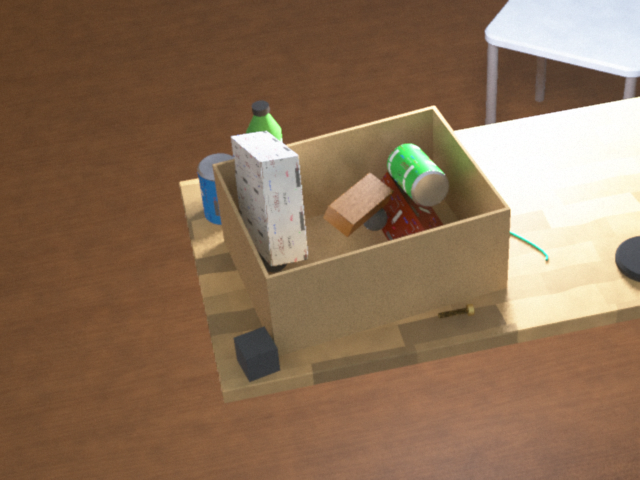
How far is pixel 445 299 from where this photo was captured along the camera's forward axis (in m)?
2.021

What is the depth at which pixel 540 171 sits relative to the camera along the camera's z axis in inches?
89.50

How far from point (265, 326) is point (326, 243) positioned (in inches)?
9.19

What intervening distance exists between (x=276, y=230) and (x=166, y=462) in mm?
1117

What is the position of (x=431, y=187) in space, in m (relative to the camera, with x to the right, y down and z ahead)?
(0.181, -0.085, 2.030)

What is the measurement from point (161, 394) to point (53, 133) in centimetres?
118.1

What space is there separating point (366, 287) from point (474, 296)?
20.6cm

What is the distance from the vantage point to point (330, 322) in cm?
196.4

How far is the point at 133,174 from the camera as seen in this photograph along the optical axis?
12.125 ft

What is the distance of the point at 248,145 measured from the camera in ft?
6.583

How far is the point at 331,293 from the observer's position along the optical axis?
6.313ft

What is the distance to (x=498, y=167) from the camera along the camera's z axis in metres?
2.290

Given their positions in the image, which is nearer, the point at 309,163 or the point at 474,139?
the point at 309,163

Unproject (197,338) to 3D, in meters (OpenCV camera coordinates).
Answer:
(-0.311, 0.250, 3.173)

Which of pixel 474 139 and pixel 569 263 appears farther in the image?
pixel 474 139

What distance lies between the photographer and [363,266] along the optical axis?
6.270ft

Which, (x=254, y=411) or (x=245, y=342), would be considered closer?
(x=245, y=342)
